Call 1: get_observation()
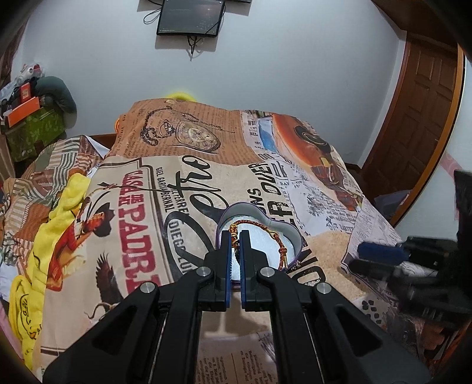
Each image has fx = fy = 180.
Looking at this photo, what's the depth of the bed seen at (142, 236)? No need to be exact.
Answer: Roughly 7 in.
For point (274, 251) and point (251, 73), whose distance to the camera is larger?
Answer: Point (251, 73).
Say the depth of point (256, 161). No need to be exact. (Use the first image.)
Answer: Roughly 16 in.
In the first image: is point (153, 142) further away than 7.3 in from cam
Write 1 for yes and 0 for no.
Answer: 1
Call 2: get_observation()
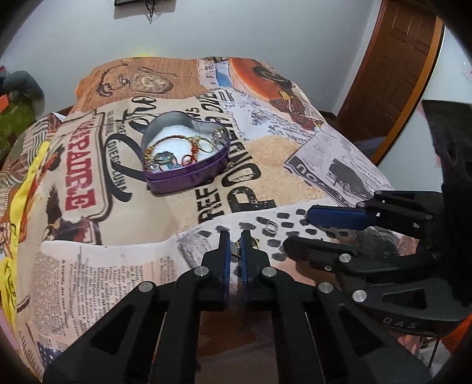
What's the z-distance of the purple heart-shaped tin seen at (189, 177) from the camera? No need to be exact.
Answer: Roughly 7 in.
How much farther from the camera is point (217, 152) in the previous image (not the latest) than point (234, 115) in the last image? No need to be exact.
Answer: 6 in.
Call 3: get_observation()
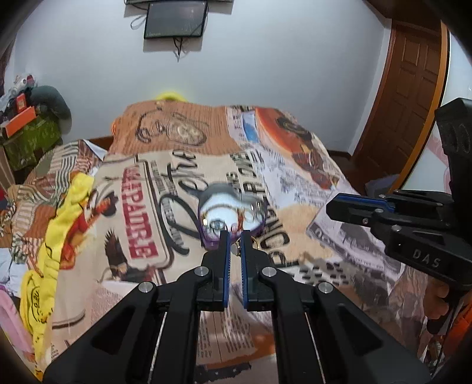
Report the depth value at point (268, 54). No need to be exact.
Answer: Roughly 43 in.
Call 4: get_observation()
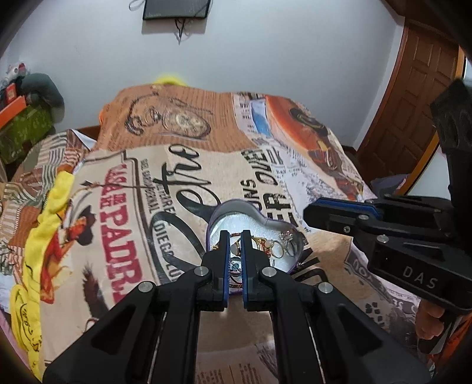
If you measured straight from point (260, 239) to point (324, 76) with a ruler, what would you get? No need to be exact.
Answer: Roughly 63 in.
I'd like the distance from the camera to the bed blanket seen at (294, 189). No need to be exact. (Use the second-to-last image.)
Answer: Roughly 13 in.
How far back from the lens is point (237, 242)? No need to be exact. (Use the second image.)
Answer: Roughly 5 in.
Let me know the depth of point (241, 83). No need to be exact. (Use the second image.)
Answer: Roughly 21 in.
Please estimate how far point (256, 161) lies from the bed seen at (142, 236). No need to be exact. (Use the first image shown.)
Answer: Roughly 12 in.
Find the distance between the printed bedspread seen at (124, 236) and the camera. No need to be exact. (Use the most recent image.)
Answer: Roughly 7 in.
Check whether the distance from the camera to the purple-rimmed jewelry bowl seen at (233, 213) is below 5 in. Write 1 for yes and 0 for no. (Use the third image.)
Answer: 0
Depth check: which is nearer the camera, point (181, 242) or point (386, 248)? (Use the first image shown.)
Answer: Point (386, 248).
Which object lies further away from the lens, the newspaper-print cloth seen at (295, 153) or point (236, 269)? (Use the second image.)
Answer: The newspaper-print cloth seen at (295, 153).
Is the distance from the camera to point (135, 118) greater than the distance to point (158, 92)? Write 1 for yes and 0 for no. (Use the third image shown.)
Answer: 0
